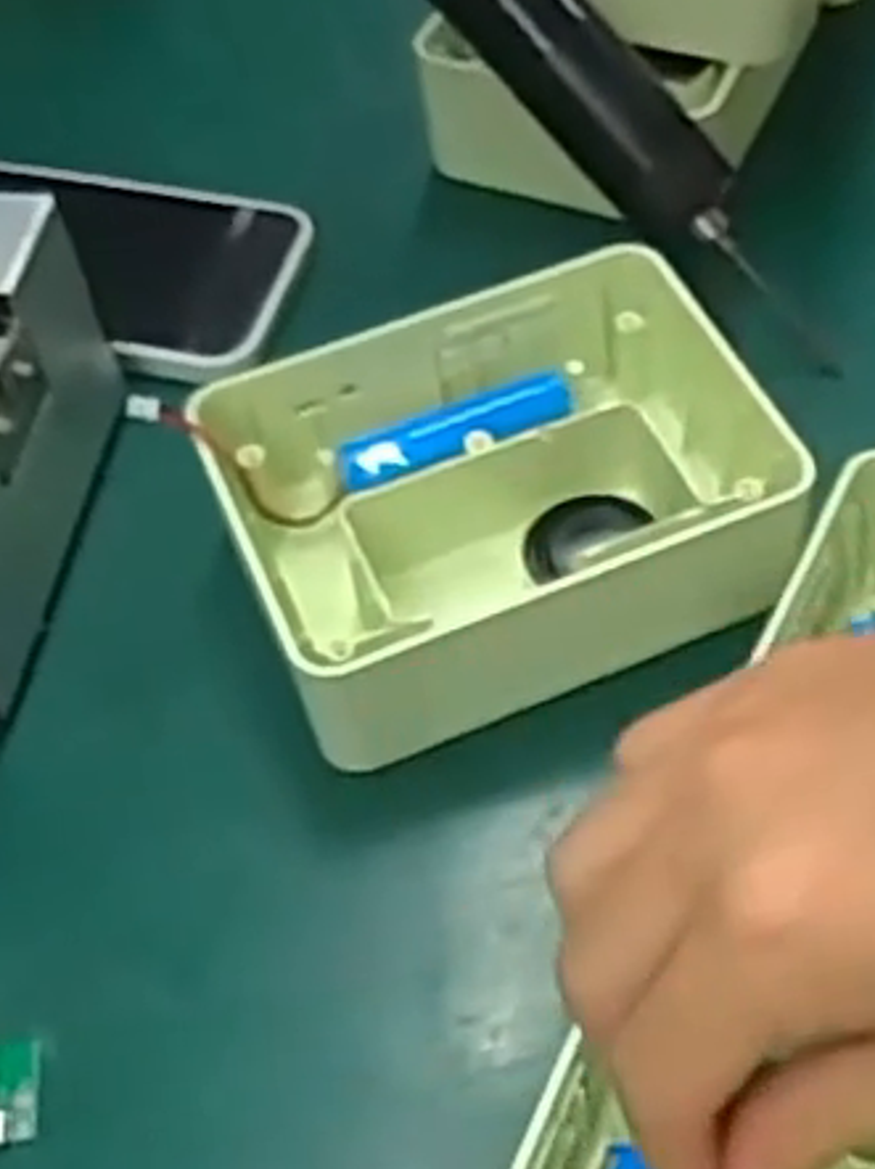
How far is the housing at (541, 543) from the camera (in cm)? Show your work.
Edge pixels: (255, 599), (767, 392)
Real span ≈ 15.0 cm
Apparent span = √((767 − 255)² + (599 − 392)²) = 552 px
Focal length ≈ 1600 px
Depth = focal length × real span / apparent span = 1600 × 15.0 / 552 = 43.5 cm
